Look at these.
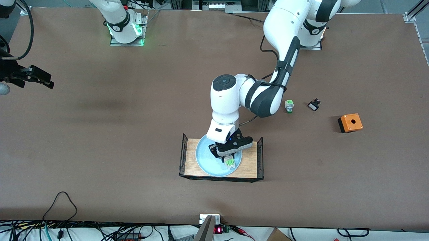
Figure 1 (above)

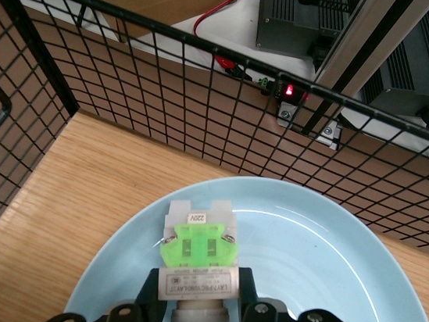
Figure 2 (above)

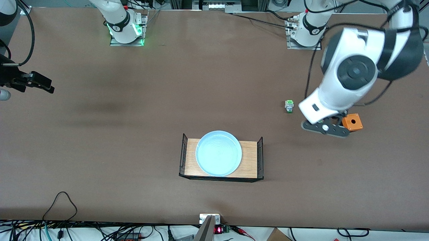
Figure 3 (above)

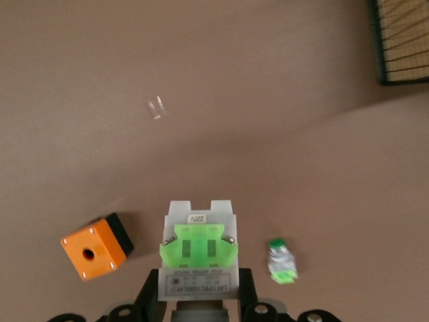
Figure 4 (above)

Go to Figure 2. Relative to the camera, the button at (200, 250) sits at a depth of 5 inches.
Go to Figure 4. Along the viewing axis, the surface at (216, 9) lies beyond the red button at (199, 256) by 11 inches.
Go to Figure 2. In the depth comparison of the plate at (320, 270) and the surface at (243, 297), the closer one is the surface at (243, 297).
